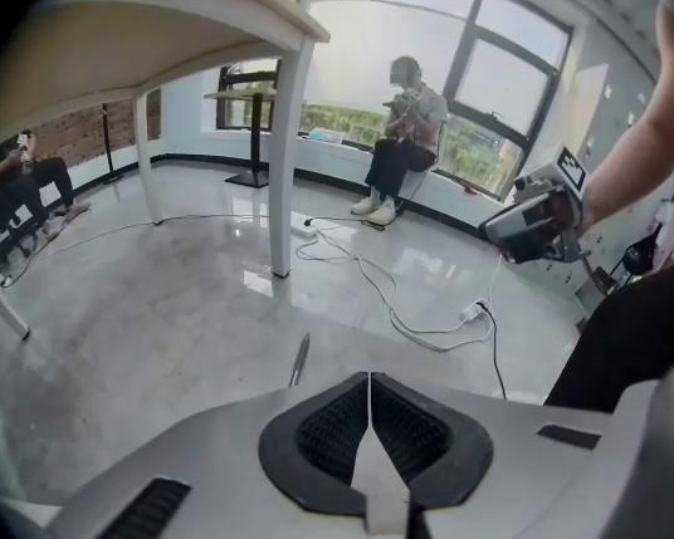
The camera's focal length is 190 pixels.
Depth comparison of pixel (406, 185) and pixel (331, 125): the farther is pixel (331, 125).
The estimated depth of pixel (435, 269) from the camera is ninety-three centimetres.
From the lens, pixel (468, 353) is about fifty-four centimetres away.
Between pixel (265, 236) and pixel (229, 140), the one that comes first in depth is pixel (265, 236).
The scene depth at pixel (199, 361) is forty-two centimetres.
